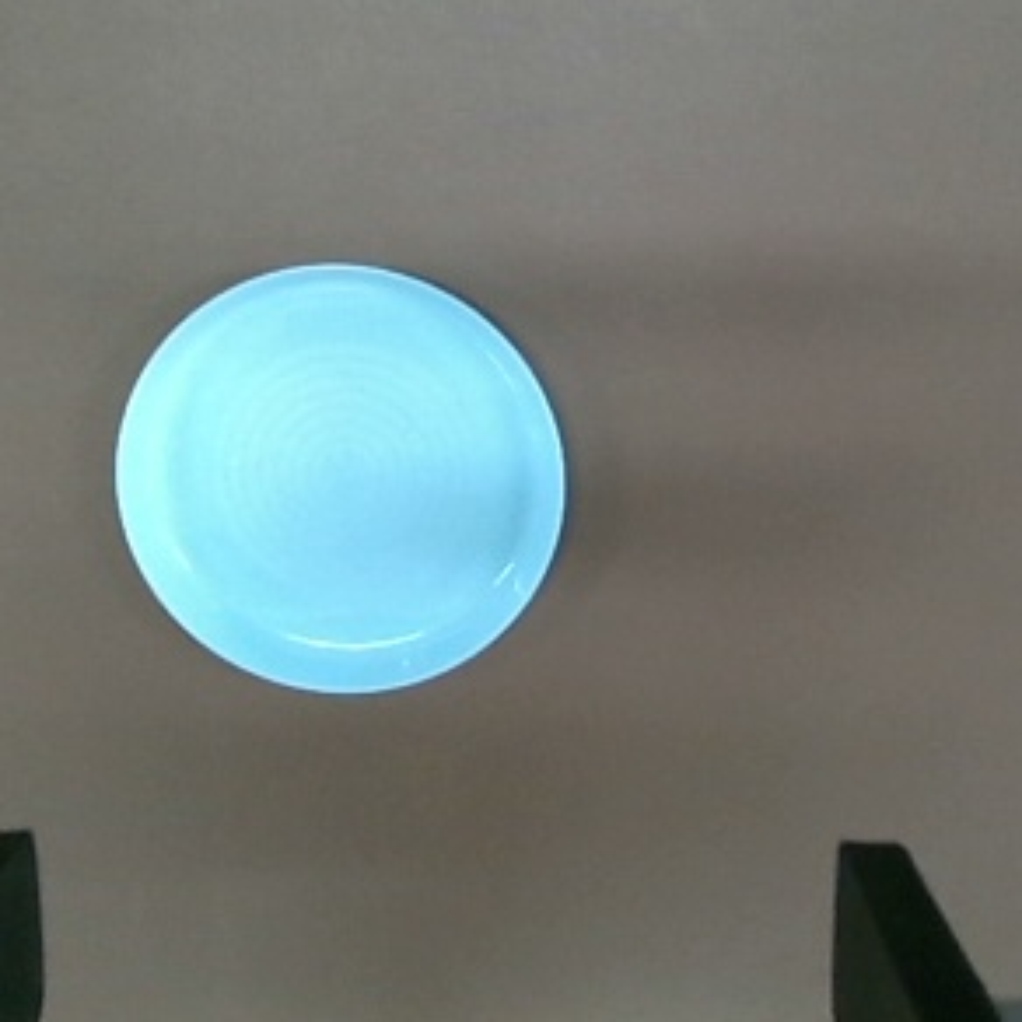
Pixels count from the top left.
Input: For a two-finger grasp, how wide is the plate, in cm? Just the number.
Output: 18.7
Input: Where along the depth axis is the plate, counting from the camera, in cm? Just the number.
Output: 57.1
